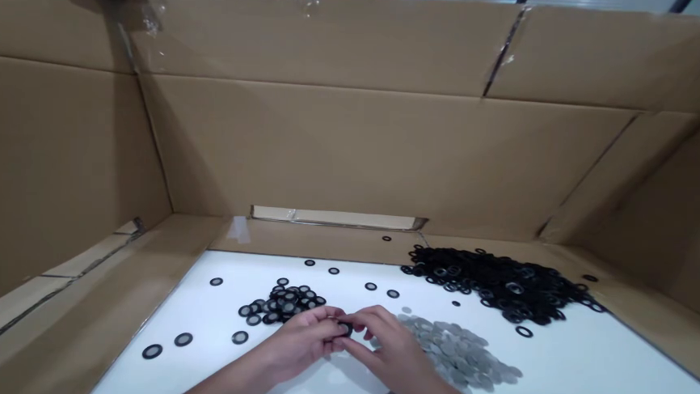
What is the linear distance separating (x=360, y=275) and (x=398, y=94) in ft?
1.66

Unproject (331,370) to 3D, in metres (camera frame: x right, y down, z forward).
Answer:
(-0.025, 0.314, 0.320)

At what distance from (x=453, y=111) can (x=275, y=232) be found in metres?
0.56

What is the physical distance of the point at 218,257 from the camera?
521mm

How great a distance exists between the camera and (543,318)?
49.6 cm

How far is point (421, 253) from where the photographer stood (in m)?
0.64

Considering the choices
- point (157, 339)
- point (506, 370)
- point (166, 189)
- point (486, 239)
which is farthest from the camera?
point (486, 239)

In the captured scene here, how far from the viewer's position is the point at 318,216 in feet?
2.62

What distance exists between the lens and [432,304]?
48.7 cm

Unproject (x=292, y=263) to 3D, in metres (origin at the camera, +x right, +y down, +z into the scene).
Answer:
(-0.130, 0.198, 0.545)

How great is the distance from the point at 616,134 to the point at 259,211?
885 millimetres

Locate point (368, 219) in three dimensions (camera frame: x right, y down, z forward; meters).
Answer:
(0.053, 0.098, 0.820)

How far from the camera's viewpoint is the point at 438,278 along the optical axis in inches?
22.10

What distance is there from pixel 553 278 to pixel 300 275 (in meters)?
0.55

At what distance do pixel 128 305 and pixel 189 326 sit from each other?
0.12 metres

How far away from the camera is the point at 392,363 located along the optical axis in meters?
0.27

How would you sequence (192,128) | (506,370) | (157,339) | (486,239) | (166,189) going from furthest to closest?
(486,239), (166,189), (192,128), (506,370), (157,339)

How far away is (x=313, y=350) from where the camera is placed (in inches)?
12.23

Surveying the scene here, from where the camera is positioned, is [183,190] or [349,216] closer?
[183,190]

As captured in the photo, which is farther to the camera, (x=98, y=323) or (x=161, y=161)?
(x=161, y=161)

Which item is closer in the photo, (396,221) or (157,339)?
(157,339)

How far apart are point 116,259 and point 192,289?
219 mm

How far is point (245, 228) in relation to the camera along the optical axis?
0.65 metres
